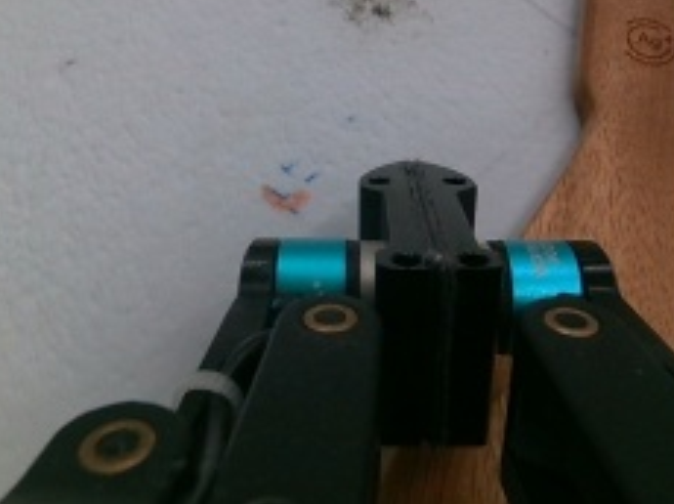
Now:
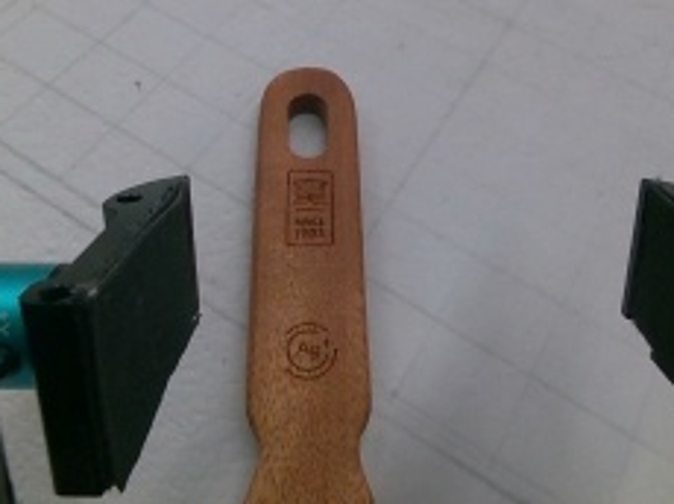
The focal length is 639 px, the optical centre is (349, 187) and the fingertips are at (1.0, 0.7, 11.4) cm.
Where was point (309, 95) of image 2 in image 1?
out of view
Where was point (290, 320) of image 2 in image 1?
[631, 13]
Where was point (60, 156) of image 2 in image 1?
out of view
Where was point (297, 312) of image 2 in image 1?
[638, 8]
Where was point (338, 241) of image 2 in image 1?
out of view
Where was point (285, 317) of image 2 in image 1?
[626, 11]
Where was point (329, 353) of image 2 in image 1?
[671, 48]
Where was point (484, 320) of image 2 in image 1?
out of view
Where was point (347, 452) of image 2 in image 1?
out of view
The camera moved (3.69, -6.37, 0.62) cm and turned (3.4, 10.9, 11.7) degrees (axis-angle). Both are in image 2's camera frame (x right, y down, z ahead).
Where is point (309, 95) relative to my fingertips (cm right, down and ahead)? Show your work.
In image 1: out of view, so can't triangulate
Depth by eye ≈ 16.8 cm
Right of the camera = (x − centre x) × depth / focal length = (309 − 349) × 16.8 / 639 = -1.1 cm
Down from the camera = (y − centre y) × depth / focal length = (95 − 187) × 16.8 / 639 = -2.4 cm
From the fingertips = (right, down, depth) − fingertips = (-1.1, -2.4, 16.8) − (1.0, 0.7, 11.4) = (-2.1, -3.1, 5.4) cm
Between the fingers? no
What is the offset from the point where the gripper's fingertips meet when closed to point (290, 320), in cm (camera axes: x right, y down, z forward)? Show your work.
In image 1: (631, 13)
Lens distortion: small
With the camera's turn undone = (631, 13) rotated by (-3.4, -10.9, -11.7) degrees = (460, 24)
Parallax in y = 24 − 320 = -296 px
Pixels from centre = 24 − 187 = -163 px
Depth = (focal length × move down − pixels from centre × move ahead) / parallax = (639 × (-6.37) − (-163) × 0.62) / (-296) = (-4070.43 − (-101.06)) / (-296) = -3969.37 / (-296) = 13.4 cm
Right of the camera = (x − centre x) × depth / focal length = (290 − 349) × 13.4 / 639 = -1.2 cm
Down from the camera = (y − centre y) × depth / focal length = (320 − 187) × 13.4 / 639 = 2.8 cm
From the fingertips = (right, down, depth) − fingertips = (-1.2, 2.8, 13.4) − (1.0, 0.7, 11.4) = (-2.2, 2.1, 2.0) cm
Between the fingers? no
